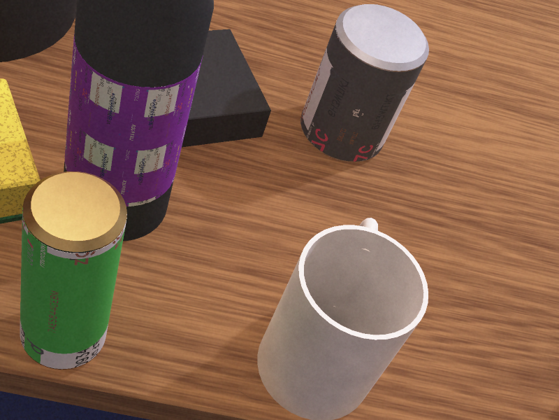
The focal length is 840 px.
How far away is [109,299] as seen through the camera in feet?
1.590

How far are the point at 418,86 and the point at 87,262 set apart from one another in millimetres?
439

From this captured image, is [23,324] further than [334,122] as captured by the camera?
No

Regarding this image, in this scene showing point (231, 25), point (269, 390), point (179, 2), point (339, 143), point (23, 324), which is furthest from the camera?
point (231, 25)

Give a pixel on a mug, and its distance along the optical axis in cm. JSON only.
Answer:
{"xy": [354, 297], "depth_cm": 56.0}

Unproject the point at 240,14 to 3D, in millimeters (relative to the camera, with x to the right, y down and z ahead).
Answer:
(-37, -181, 780)

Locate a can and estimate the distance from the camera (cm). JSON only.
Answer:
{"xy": [363, 82], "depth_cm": 62.4}

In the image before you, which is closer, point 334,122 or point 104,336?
point 104,336

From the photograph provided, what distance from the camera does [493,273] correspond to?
0.659 metres

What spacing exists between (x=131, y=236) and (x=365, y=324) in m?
0.174

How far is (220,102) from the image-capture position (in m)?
0.654

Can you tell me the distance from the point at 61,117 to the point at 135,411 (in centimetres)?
24.1

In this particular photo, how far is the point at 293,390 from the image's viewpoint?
1.718ft

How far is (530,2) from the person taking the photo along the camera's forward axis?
3.007ft

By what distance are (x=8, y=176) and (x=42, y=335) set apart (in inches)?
4.77

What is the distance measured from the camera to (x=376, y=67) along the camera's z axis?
612mm

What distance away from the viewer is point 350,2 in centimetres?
83.4

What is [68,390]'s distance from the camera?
1.718 ft

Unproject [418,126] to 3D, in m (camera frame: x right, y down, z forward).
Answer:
(0.124, -0.074, 0.745)
